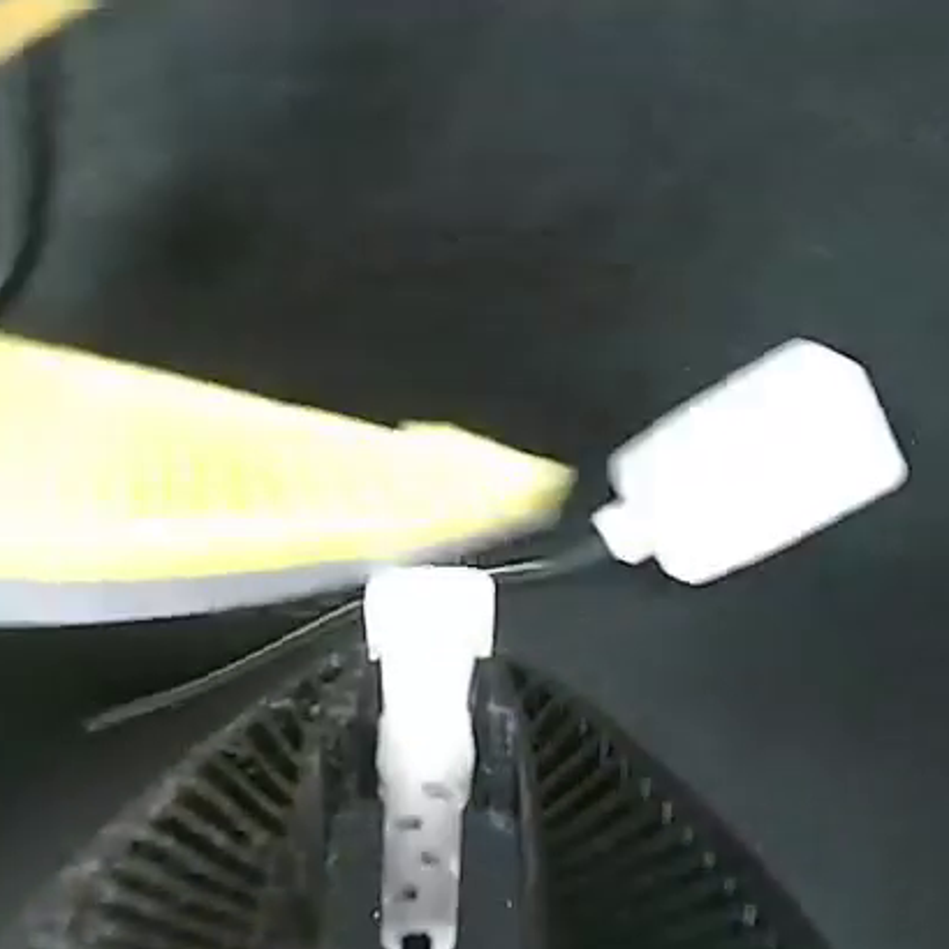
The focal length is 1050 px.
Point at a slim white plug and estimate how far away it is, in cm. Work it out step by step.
Location: (429, 767)
Endpoints: (429, 568), (429, 938)
Size in the image = 938 - 568 = 370 px
True size ≈ 4.6 cm
Depth = focal length × true size / size in the image = 1050 × 4.6 / 370 = 13.1 cm
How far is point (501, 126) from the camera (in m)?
0.204
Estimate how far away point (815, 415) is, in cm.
20.4
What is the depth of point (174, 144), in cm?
20.5
